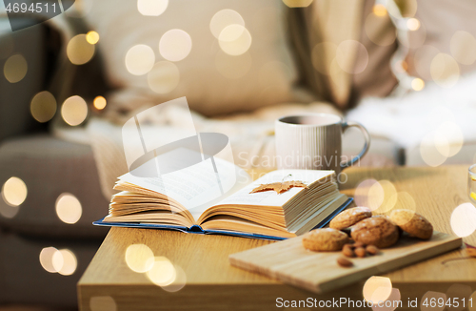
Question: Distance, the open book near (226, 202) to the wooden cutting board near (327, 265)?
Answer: ~15.1 cm

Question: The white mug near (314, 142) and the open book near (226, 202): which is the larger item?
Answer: my pick is the open book

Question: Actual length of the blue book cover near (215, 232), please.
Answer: Maybe 28.7 cm.

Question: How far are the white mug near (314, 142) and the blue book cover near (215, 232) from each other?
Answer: Estimated: 19.5 cm.

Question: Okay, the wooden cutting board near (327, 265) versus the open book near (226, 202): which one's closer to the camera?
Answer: The wooden cutting board, by the look of it.

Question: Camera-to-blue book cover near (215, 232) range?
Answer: Maybe 70.9 cm.

